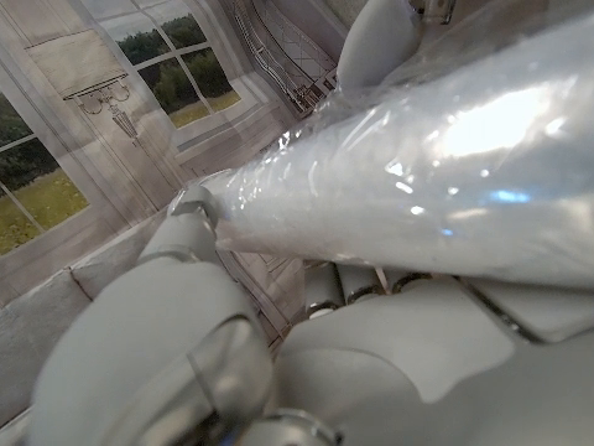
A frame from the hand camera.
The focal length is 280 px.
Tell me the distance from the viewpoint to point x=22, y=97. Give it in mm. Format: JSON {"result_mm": 498}
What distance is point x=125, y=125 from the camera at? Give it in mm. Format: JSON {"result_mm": 541}
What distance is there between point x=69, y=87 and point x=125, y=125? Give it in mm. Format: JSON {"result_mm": 99}
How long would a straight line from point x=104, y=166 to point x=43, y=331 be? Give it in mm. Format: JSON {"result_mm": 258}
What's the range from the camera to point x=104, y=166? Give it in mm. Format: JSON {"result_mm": 518}
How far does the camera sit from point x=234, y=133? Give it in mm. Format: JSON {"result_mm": 628}
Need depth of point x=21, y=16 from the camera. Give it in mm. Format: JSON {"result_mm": 545}
